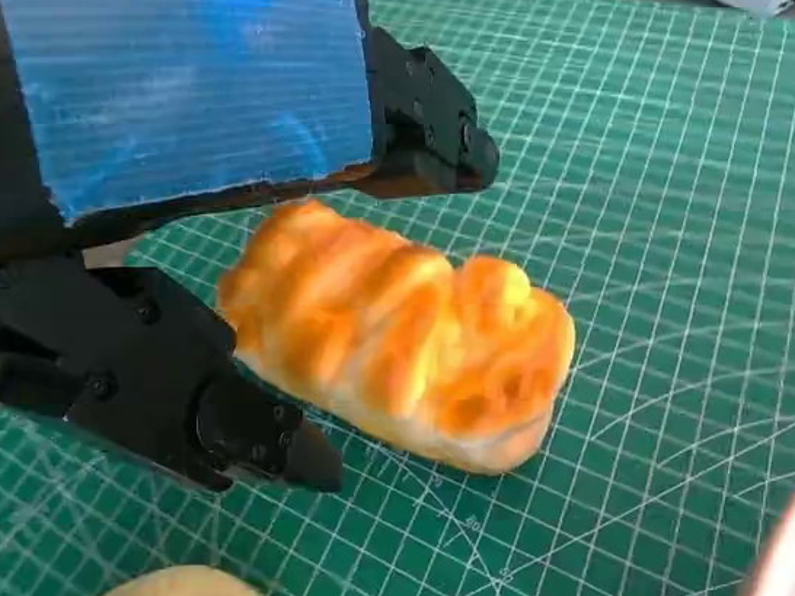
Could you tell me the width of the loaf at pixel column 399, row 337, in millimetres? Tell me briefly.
Around 55 mm across.
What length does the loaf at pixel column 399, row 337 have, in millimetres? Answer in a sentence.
It's 104 mm long.
